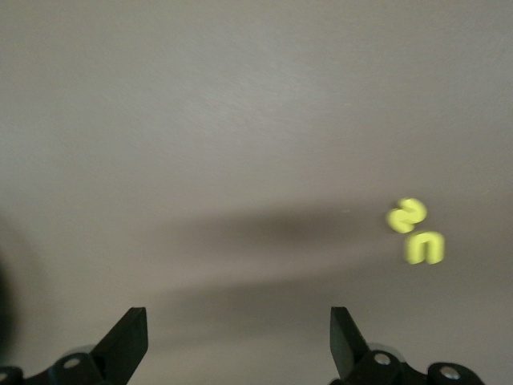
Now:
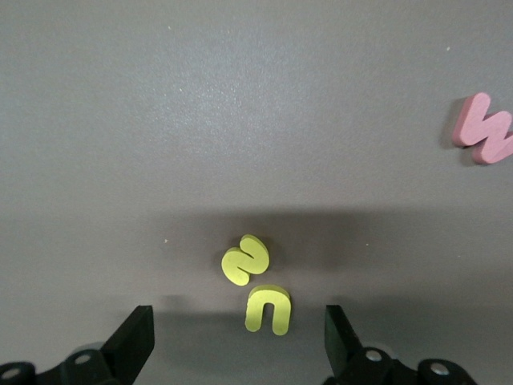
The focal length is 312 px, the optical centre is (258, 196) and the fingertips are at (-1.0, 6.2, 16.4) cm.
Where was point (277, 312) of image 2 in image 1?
[434, 247]
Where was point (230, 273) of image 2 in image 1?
[395, 225]
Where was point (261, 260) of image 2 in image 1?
[419, 213]
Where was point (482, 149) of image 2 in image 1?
out of view
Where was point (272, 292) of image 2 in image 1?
[429, 234]
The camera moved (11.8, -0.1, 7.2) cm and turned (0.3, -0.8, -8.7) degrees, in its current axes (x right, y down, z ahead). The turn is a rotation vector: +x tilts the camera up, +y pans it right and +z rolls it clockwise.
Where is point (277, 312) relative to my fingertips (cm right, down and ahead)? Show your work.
In image 1: (434, 247)
Lens distortion: small
Without the rotation = (434, 247) rotated by (-0.3, 0.8, 8.7) degrees = (430, 276)
Parallax in x = 430 − 277 = 153 px
Pixels from centre = 430 − 258 = 172 px
Depth = (focal length × move right − pixels from centre × move ahead) / parallax = (312 × 11.8 − 172 × 7.2) / 153 = (3681.6 − 1238.4) / 153 = 2443.2 / 153 = 16.0 cm
Right of the camera = (x − centre x) × depth / focal length = (277 − 258) × 16.0 / 312 = 1.0 cm
Down from the camera = (y − centre y) × depth / focal length = (312 − 196) × 16.0 / 312 = 5.9 cm
Offset = (right, down, depth) − fingertips = (1.0, 5.9, 16.0) − (-1.0, 6.2, 16.4) = (2.0, -0.3, -0.4) cm
Between the fingers? yes
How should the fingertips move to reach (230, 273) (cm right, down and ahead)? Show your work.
In image 1: (395, 225)
Lens distortion: small
Without the rotation = (395, 225) rotated by (-0.3, 0.8, 8.7) degrees = (394, 248)
Parallax in x = 394 − 230 = 164 px
Pixels from centre = 394 − 258 = 136 px
Depth = (focal length × move right − pixels from centre × move ahead) / parallax = (312 × 11.8 − 136 × 7.2) / 164 = (3681.6 − 979.2) / 164 = 2702.4 / 164 = 16.5 cm
Right of the camera = (x − centre x) × depth / focal length = (230 − 258) × 16.5 / 312 = -1.5 cm
Down from the camera = (y − centre y) × depth / focal length = (273 − 196) × 16.5 / 312 = 4.1 cm
Offset = (right, down, depth) − fingertips = (-1.5, 4.1, 16.5) − (-1.0, 6.2, 16.4) = (-0.5, -2.1, 0.1) cm
Between the fingers? no
